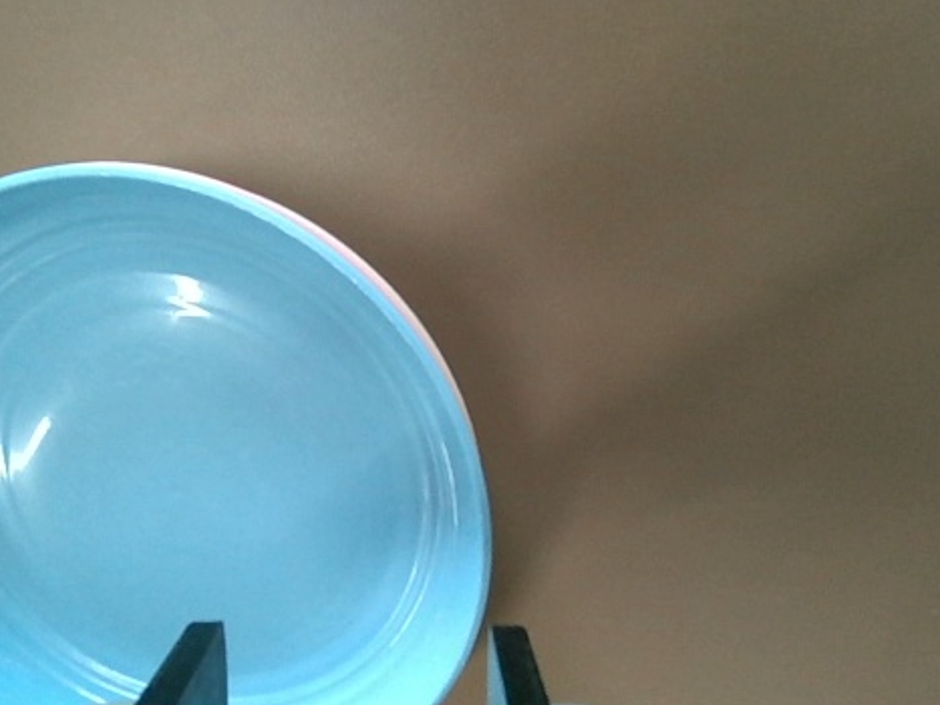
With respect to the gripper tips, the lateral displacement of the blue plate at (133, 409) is 78 millimeters left.
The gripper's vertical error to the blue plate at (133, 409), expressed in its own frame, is 41 millimeters up.
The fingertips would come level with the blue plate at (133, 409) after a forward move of 92 millimeters.
